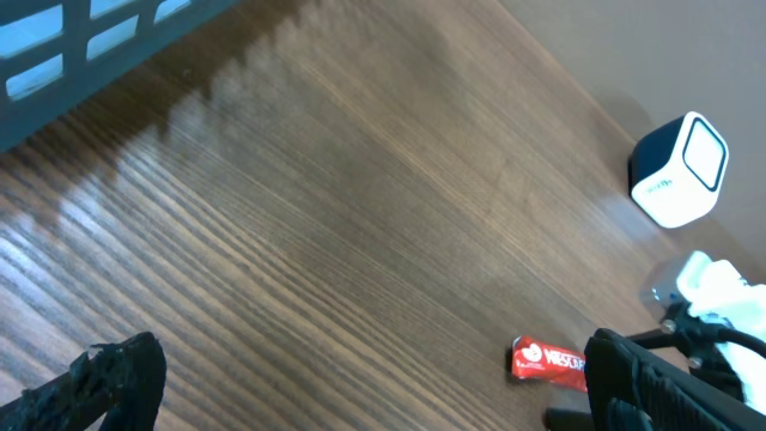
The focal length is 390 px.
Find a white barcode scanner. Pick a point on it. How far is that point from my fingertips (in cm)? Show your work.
Where the fingertips would meet: pixel (380, 354), depth ≈ 9.5 cm
White barcode scanner: pixel (679, 157), depth ≈ 45.9 cm
Forward = object depth - fingertip depth = 45.9 - 9.5 = 36.4 cm
Right of the fingertips ≈ 35.3 cm
Down from the fingertips ≈ -10.4 cm
Distance = sqrt(forward^2 + right^2 + down^2) = sqrt(36.4^2 + 35.3^2 + (-10.4)^2) = 51.8 cm
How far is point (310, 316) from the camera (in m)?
0.205
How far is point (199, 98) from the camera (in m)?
0.222
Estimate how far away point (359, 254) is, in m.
0.238
